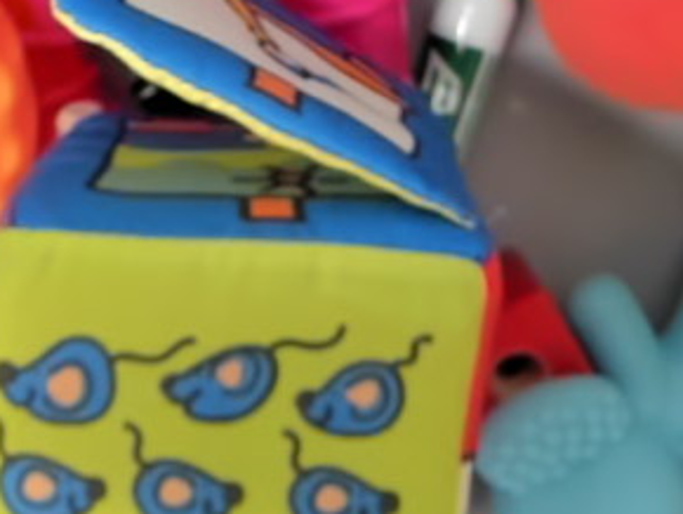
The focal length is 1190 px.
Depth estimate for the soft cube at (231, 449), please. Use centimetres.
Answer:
approx. 18.1 centimetres
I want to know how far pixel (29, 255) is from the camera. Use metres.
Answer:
approx. 0.170 metres
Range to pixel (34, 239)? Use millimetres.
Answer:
approx. 171 millimetres
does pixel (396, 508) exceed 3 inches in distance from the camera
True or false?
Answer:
true
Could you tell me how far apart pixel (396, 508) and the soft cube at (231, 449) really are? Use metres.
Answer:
approx. 0.027 metres
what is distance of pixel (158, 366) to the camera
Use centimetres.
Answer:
approx. 17.6 centimetres
